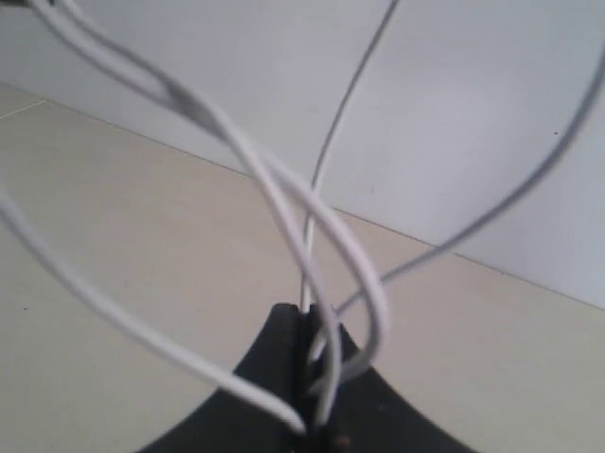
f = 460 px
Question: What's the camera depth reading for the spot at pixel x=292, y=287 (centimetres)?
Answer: 46.9 centimetres

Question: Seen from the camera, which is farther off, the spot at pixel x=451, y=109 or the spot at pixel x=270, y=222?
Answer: the spot at pixel x=270, y=222

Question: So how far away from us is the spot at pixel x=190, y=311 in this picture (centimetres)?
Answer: 44.2 centimetres

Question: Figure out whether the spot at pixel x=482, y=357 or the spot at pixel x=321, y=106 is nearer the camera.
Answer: the spot at pixel x=482, y=357

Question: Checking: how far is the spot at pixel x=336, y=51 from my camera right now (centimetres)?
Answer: 46.2 centimetres

